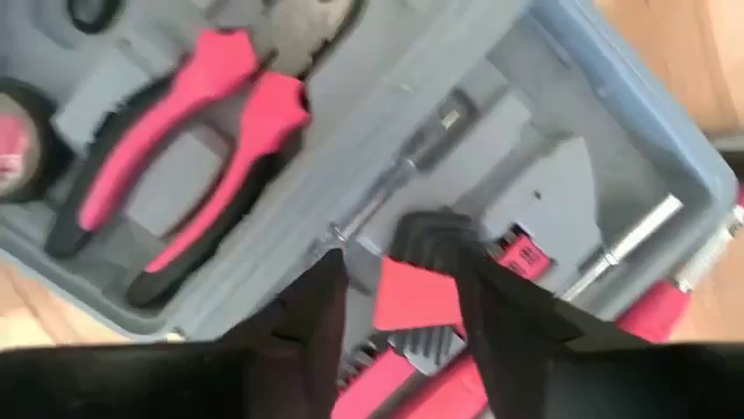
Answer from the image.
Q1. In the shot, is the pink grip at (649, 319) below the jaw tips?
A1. yes

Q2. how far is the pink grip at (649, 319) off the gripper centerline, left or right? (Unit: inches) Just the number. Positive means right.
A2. +4.7

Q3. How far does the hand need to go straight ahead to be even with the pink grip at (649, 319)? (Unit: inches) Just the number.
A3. 2.0

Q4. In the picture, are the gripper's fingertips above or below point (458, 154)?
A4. below

